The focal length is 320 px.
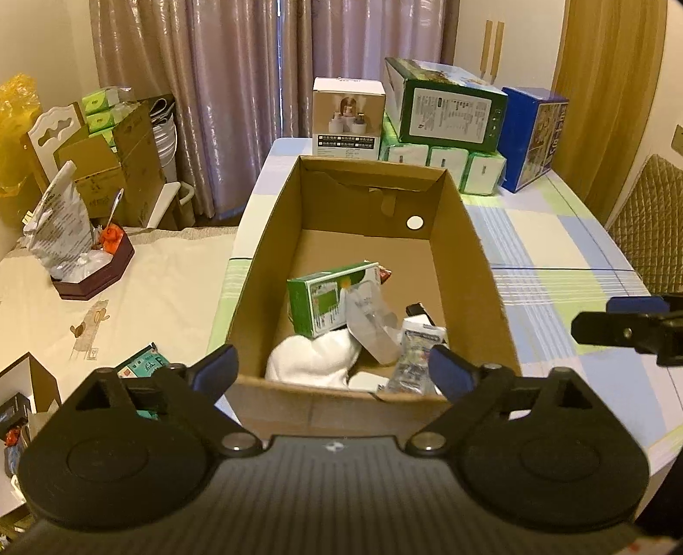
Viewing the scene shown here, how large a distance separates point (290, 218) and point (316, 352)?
0.189 meters

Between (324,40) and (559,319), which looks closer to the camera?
(559,319)

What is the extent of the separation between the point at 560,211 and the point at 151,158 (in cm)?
143.3

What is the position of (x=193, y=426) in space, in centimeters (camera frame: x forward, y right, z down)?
(6.4, -3.4, 3.5)

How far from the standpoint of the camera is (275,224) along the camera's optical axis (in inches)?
13.40

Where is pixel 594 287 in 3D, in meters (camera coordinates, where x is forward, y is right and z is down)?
(0.455, 0.460, 0.022)

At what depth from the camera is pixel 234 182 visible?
5.604 feet

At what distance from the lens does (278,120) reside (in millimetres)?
1498

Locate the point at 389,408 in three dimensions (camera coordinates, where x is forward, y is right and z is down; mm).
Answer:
(199, 32, 86)

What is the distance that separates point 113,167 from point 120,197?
107 mm

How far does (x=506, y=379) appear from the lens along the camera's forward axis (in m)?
0.085

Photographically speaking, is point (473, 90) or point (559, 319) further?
point (473, 90)

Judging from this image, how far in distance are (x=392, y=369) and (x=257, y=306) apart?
0.161 metres

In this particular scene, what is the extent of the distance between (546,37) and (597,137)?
0.367m

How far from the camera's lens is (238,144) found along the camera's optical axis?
5.187ft

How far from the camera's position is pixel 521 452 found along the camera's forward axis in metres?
0.051

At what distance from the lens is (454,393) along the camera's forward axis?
113 millimetres

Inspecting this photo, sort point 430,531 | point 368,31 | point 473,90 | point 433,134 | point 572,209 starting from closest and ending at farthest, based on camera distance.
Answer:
point 430,531
point 473,90
point 433,134
point 572,209
point 368,31

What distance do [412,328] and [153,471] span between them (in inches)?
11.45

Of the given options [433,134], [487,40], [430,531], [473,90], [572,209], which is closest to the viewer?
[430,531]

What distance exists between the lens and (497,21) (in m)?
0.796

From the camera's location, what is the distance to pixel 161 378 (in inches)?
3.32

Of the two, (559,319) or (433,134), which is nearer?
(559,319)
